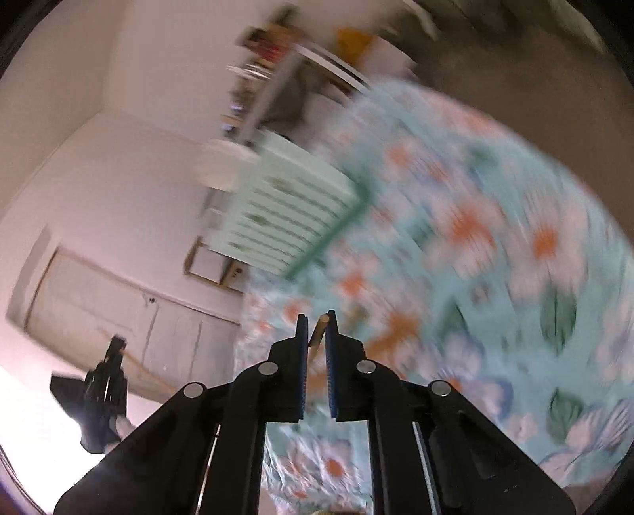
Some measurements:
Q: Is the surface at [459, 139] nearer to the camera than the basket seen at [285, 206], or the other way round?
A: The surface at [459, 139]
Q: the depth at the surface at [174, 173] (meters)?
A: Approx. 2.055 m
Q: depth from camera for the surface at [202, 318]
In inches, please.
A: Approx. 73.0 in
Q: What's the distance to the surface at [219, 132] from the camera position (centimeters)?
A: Approx. 222.9 cm
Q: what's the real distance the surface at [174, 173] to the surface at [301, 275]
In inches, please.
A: Approx. 93.8 in
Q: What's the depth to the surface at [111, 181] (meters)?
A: Approx. 1.602 m
